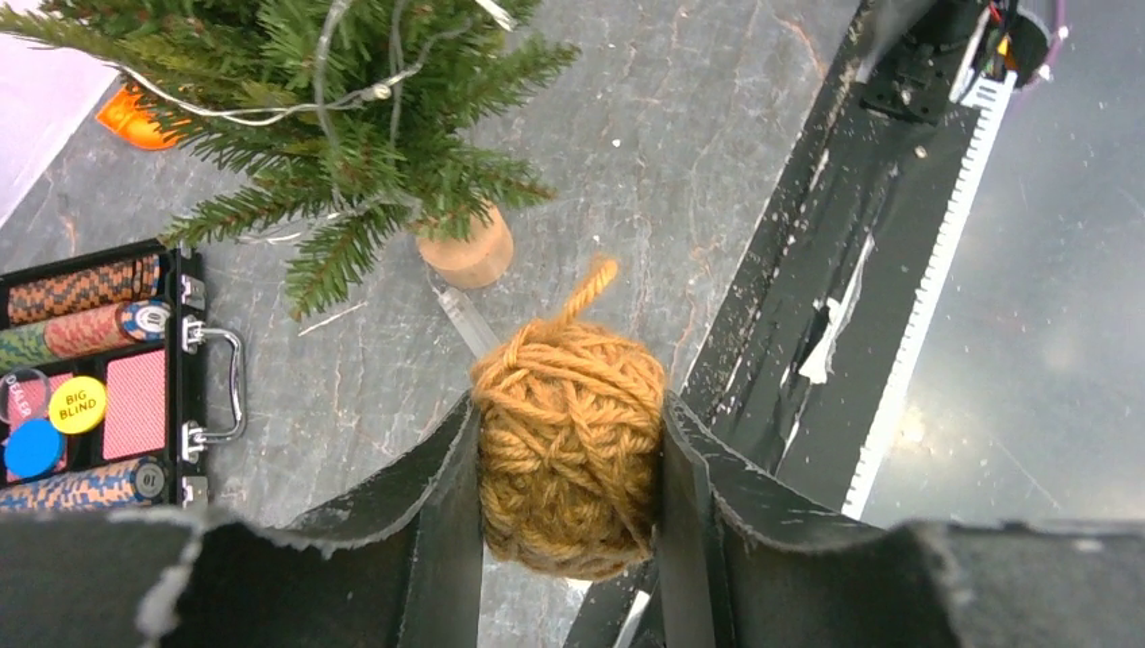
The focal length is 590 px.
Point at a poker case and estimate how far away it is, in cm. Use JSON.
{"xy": [177, 485], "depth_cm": 47.1}
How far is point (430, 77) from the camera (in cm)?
26.7
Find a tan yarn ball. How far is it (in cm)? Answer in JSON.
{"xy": [570, 381], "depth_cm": 11.6}
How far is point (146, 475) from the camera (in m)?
0.480
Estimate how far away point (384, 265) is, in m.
0.543
